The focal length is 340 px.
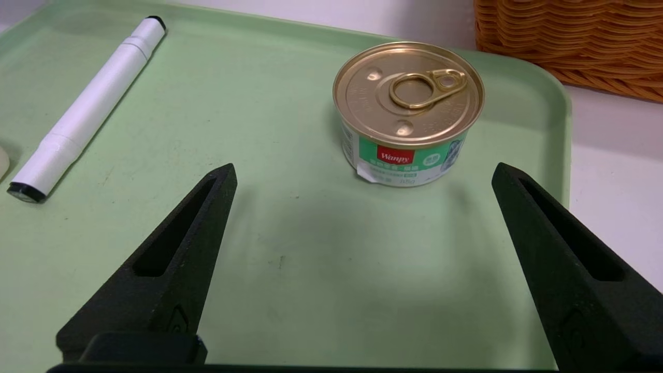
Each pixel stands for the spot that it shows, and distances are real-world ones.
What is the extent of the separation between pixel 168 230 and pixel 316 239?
80 millimetres

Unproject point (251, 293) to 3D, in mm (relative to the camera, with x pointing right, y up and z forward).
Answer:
(-36, -45, 145)

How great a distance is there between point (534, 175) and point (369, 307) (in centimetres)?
10.7

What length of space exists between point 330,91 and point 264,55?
0.06 metres

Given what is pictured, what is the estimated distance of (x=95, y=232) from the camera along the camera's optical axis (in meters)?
0.17

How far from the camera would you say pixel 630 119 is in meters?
0.18

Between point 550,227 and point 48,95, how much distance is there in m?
0.30

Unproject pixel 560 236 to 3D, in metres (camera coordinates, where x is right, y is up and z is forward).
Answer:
(0.057, -0.012, 0.084)

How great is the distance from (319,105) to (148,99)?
0.371 feet

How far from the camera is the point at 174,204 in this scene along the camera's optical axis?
17.2cm

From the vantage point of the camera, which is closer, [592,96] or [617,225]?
[617,225]

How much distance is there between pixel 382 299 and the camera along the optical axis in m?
0.14

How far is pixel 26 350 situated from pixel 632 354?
20.0 cm

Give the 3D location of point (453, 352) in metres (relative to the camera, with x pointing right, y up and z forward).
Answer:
(0.046, -0.062, 0.128)

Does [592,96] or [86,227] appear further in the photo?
[592,96]

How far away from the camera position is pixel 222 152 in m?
0.19

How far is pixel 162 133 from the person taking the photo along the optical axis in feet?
0.66

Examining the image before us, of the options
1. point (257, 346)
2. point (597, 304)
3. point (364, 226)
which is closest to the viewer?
point (597, 304)

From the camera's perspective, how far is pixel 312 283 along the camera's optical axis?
145mm

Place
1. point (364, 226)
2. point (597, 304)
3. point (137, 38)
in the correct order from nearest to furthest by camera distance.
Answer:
point (597, 304) → point (364, 226) → point (137, 38)

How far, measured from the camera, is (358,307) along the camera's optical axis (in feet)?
0.46

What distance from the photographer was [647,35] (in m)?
0.15

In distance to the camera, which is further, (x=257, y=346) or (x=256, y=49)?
(x=256, y=49)
